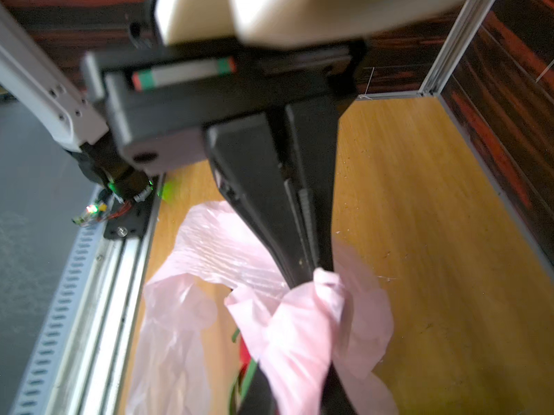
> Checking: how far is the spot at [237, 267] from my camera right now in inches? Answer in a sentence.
It's about 5.5in away.
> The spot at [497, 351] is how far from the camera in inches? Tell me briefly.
Depth: 13.0in.
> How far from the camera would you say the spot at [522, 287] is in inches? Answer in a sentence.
The spot at [522, 287] sits about 14.7in away.
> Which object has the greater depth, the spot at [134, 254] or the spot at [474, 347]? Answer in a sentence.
I'd go with the spot at [134, 254].
